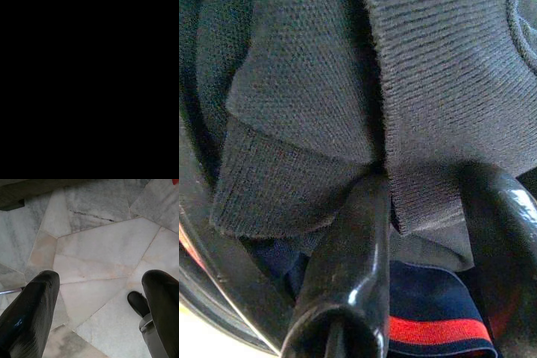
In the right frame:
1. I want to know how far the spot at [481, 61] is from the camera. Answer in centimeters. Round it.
8 cm
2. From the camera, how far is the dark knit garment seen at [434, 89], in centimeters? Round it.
8 cm
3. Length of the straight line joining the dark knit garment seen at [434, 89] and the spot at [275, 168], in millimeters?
46 mm
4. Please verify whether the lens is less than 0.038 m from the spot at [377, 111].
no
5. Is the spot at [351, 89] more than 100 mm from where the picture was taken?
no
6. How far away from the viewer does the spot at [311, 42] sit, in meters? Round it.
0.07 m
